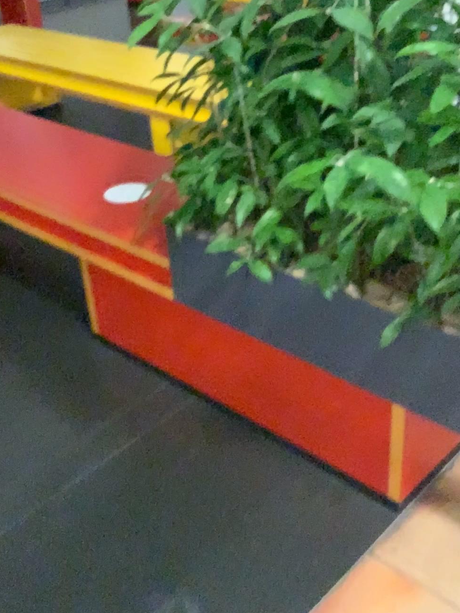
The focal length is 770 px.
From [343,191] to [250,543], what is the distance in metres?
0.88

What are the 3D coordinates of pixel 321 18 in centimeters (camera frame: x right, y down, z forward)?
(18, -55, 144)

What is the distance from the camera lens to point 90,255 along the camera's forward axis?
2.17m

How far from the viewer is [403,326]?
1.44 m

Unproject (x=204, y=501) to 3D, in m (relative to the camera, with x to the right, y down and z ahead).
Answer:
(-0.06, 0.46, 1.82)

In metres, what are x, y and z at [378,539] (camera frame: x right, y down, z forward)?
(0.32, 0.51, 1.69)

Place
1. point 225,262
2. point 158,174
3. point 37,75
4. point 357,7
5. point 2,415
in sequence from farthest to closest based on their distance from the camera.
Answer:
point 37,75, point 158,174, point 2,415, point 225,262, point 357,7

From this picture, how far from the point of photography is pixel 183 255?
1.88 m

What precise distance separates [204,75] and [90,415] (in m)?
0.97

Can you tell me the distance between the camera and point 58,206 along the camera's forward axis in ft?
7.47

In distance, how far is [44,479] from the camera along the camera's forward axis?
1.91 meters

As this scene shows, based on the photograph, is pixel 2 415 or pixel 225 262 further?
pixel 2 415

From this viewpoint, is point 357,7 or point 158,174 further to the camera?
point 158,174

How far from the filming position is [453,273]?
1.34 metres

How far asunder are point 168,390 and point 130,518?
18.6 inches

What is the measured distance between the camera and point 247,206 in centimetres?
162

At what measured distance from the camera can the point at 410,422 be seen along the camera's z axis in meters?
1.64

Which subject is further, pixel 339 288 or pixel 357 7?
pixel 339 288

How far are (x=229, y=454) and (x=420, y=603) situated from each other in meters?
0.59

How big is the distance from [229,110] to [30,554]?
1.06 meters

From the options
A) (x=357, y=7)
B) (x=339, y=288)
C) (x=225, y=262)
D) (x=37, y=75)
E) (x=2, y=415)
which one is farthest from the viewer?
(x=37, y=75)

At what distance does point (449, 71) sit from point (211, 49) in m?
0.65

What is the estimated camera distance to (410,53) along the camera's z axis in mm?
1196
